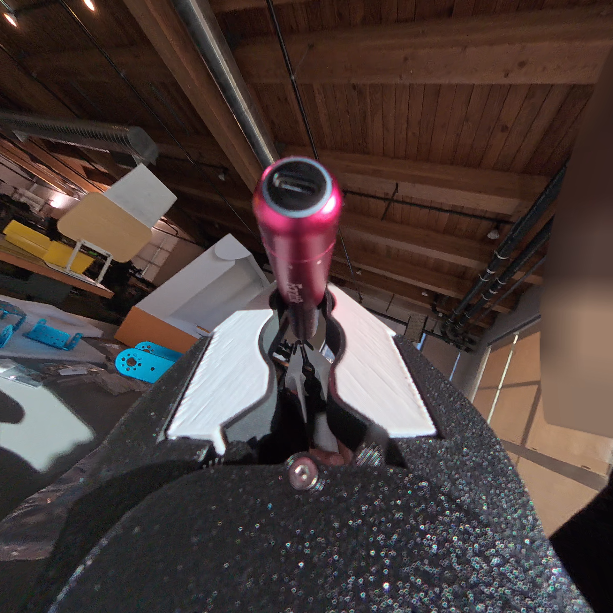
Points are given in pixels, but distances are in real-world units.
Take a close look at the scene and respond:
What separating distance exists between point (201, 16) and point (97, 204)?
199.2 centimetres

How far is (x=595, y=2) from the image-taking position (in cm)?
145.2

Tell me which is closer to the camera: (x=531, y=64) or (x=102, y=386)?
(x=102, y=386)

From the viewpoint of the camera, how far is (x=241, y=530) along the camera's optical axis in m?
0.04

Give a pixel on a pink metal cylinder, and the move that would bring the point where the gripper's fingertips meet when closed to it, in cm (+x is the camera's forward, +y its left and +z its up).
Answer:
[296, 232], offset (-8.7, 0.3, 0.4)

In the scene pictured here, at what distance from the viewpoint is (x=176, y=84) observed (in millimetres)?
3545

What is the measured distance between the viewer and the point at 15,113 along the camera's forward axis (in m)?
4.82

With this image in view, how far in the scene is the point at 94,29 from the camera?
133.11 inches

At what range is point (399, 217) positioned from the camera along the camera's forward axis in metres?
3.94

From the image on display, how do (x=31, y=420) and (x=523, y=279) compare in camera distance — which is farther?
(x=523, y=279)

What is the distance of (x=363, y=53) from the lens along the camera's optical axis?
6.410 ft

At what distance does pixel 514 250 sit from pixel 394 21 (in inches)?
106.67

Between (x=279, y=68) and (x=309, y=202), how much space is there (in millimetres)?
3194

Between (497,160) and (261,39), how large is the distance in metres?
2.54

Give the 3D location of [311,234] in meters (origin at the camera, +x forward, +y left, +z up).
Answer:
(0.066, -0.001, 0.019)

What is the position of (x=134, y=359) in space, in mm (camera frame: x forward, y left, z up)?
(240, 161, -50)

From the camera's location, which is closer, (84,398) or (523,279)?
(84,398)

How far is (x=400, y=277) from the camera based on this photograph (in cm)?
499.7
